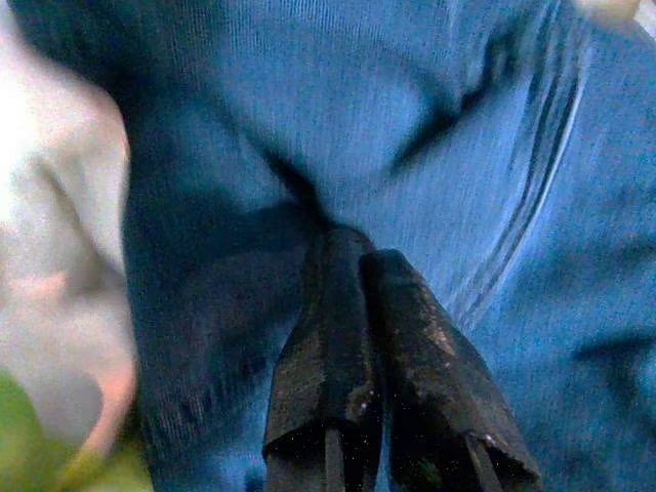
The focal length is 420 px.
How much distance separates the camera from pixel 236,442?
9.6 cm
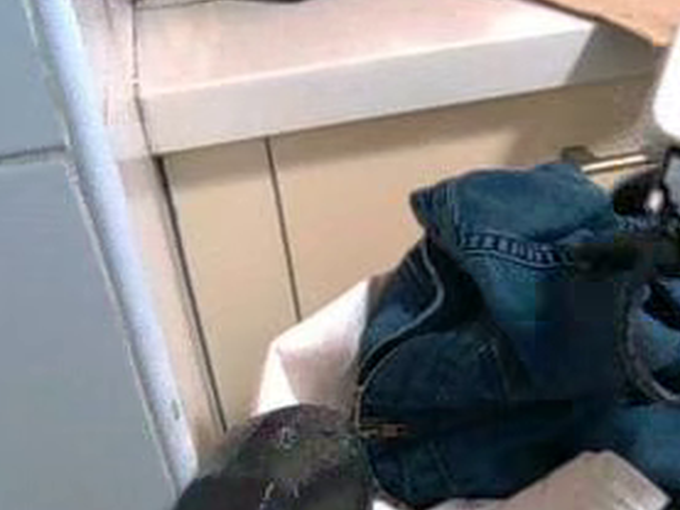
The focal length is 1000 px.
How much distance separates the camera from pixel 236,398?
66.9 cm
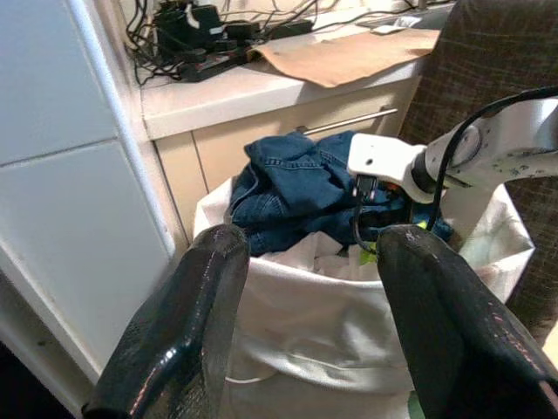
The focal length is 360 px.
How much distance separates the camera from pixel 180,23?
79.4 cm
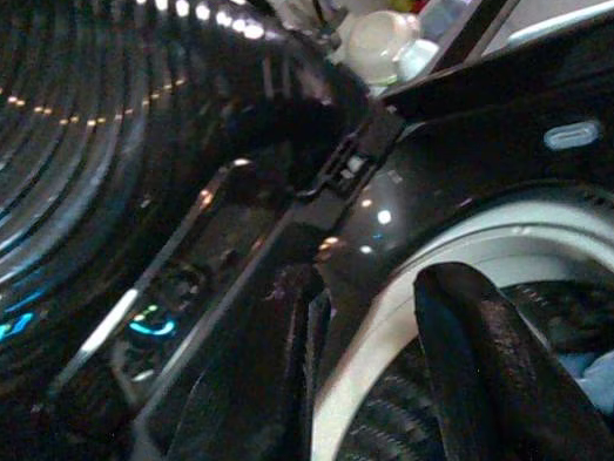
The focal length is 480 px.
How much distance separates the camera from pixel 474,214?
44.9 cm
